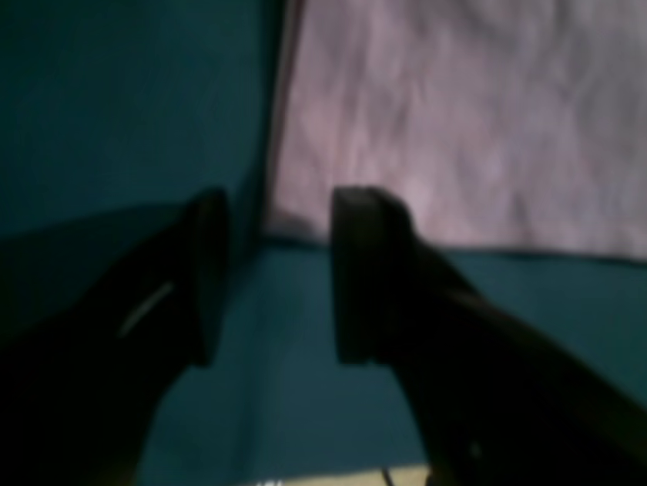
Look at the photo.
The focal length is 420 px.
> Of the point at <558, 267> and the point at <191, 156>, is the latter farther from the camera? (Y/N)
N
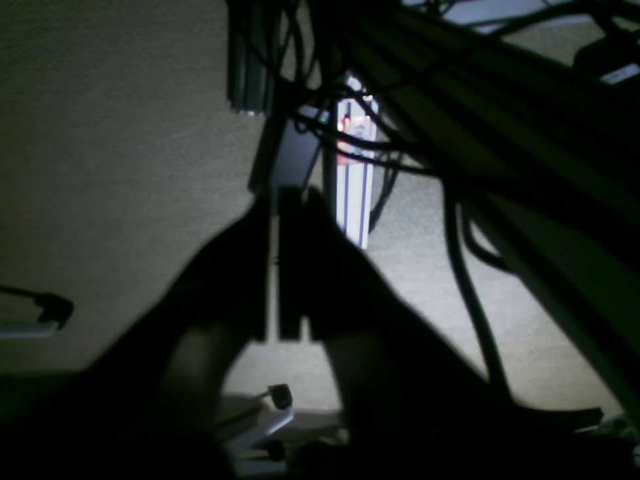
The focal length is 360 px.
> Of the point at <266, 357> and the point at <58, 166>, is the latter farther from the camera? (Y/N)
N
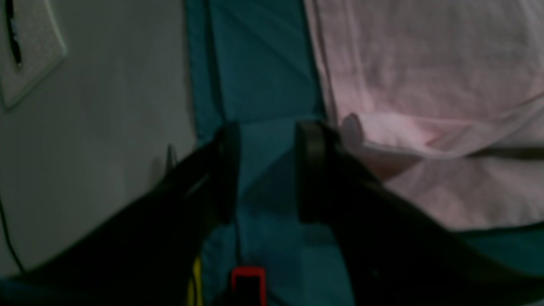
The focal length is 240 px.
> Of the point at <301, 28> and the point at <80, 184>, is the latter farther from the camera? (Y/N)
Y
